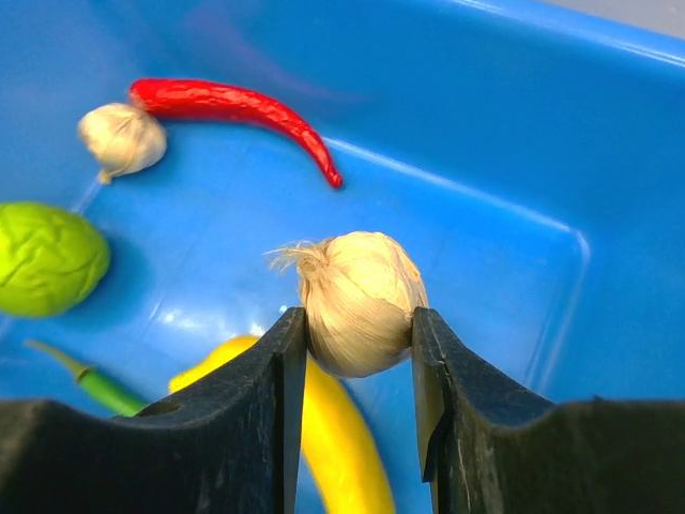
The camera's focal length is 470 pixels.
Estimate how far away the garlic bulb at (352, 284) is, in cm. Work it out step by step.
Actual size ≈ 4.4 cm
Opposite edges: (332, 238), (388, 367)
Apparent size = √((388 − 332)² + (367 − 238)²) = 141 px
Depth = focal length × actual size / apparent size = 470 × 4.4 / 141 = 14.7 cm
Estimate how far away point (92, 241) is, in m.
0.272
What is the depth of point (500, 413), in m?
0.067
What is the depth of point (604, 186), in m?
0.251
